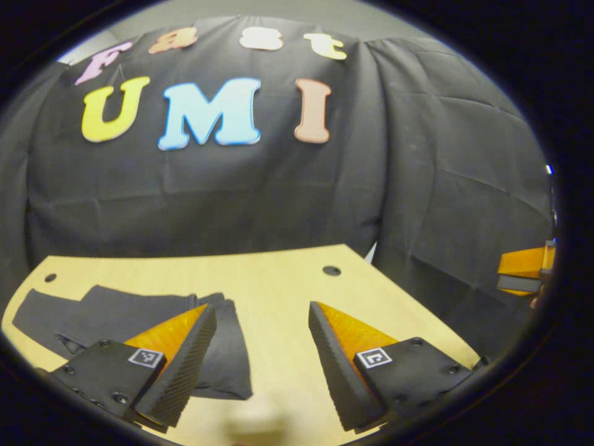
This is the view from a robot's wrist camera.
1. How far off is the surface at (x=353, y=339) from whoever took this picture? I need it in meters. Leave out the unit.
0.089
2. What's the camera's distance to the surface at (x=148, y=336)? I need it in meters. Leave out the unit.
0.069
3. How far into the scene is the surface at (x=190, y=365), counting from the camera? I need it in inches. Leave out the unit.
2.5
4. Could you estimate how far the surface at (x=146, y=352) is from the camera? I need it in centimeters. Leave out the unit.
5.1
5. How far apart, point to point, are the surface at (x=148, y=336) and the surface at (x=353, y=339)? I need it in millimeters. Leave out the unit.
115
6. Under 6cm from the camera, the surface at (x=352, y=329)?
No
